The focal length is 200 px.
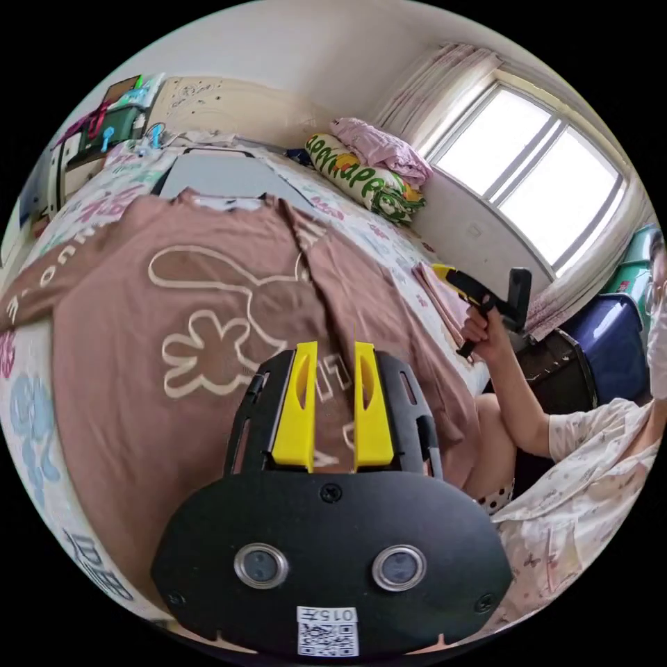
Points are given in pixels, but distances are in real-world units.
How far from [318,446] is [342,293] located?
0.331 metres

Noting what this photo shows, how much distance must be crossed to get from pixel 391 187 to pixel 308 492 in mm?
1921

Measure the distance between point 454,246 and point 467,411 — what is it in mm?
1797

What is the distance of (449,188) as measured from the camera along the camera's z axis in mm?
1418

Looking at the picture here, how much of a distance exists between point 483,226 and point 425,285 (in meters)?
1.331

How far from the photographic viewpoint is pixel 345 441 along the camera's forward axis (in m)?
0.273

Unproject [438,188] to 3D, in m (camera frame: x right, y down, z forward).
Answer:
(1.079, -1.581, 1.502)

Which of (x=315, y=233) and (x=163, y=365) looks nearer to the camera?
(x=163, y=365)

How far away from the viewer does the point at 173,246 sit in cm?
29.6

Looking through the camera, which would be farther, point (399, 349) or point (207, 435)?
point (399, 349)

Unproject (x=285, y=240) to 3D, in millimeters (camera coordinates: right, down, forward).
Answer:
(-134, -272, 483)

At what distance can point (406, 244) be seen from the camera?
4.329ft

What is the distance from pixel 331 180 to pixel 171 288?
1901 millimetres

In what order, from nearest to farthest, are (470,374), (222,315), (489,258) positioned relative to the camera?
(222,315) < (470,374) < (489,258)

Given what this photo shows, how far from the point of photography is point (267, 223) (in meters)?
0.490

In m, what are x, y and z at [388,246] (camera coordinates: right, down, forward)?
(0.294, -0.515, 0.990)

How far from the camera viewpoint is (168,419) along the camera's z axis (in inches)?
6.74

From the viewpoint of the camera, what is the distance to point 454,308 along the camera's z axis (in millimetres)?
846

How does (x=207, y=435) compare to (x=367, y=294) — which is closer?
(x=207, y=435)

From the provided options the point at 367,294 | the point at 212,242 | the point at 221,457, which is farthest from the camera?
the point at 367,294

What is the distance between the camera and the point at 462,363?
0.651 meters

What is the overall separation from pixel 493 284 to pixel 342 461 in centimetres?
196.0

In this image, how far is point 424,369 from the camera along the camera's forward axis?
18.19 inches
